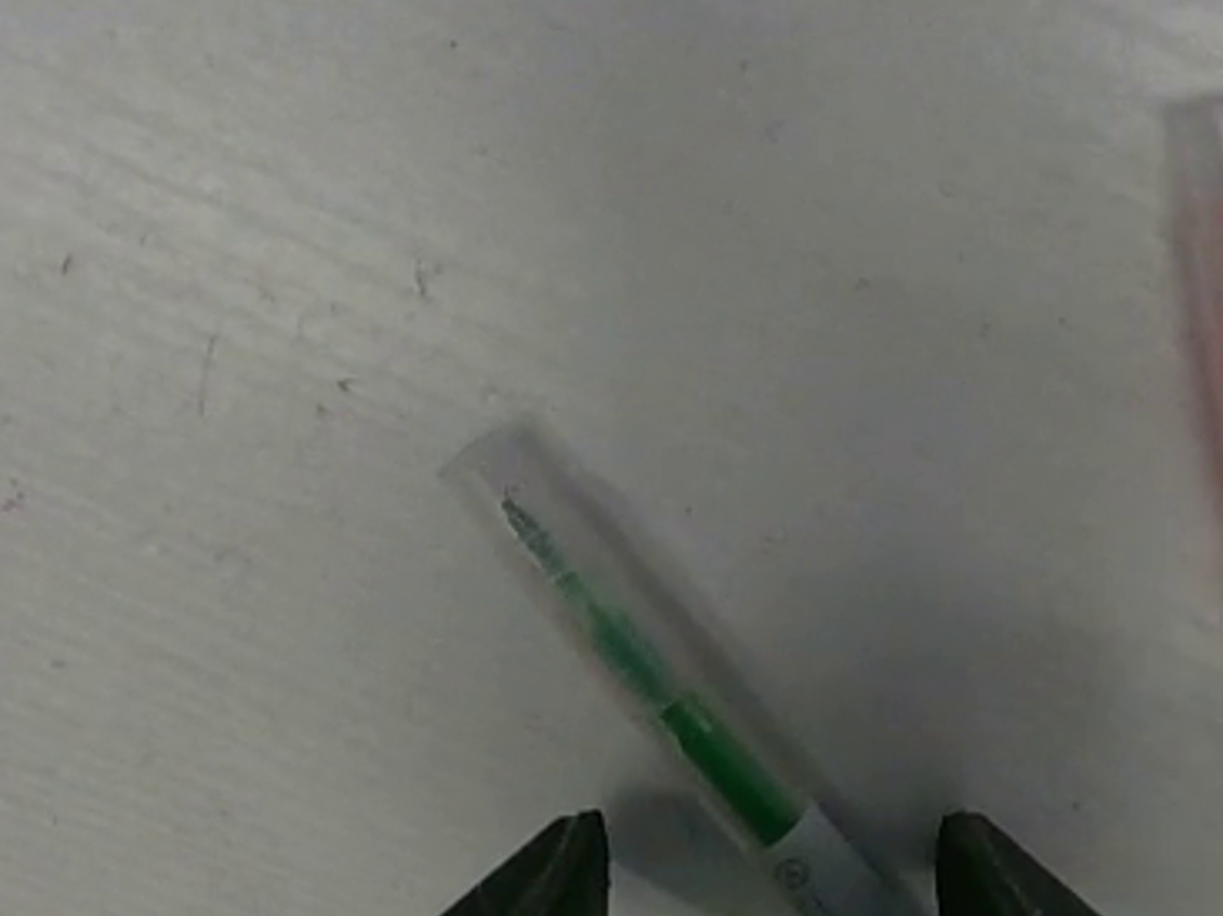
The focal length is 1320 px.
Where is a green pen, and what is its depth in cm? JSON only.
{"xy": [519, 486], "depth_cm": 13.9}
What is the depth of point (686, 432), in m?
0.135
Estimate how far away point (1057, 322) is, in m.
0.127
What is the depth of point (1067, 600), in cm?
13.8
